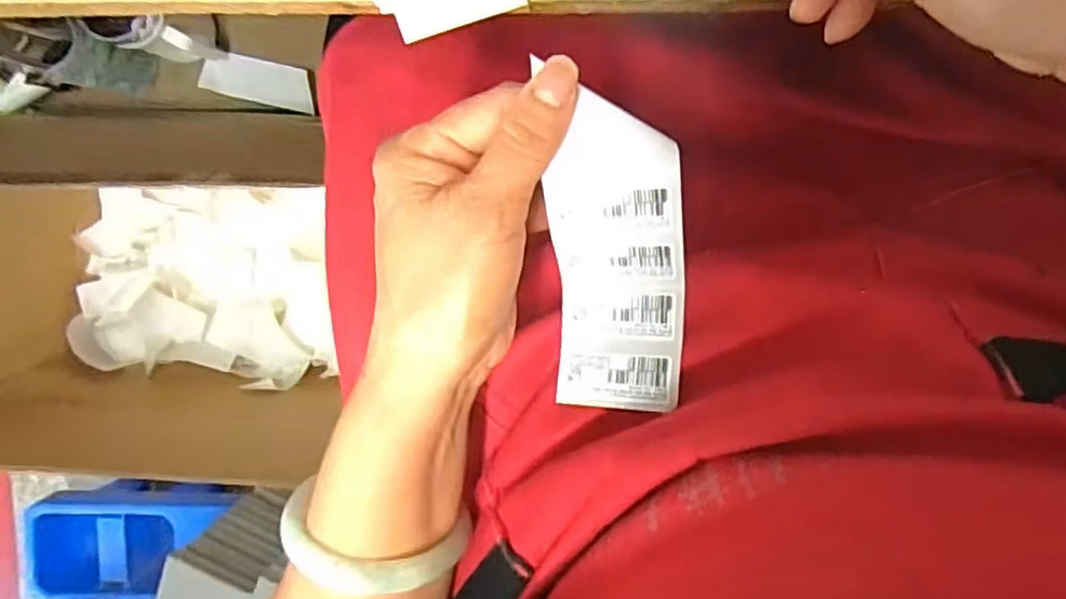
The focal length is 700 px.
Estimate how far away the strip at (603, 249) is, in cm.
27.3
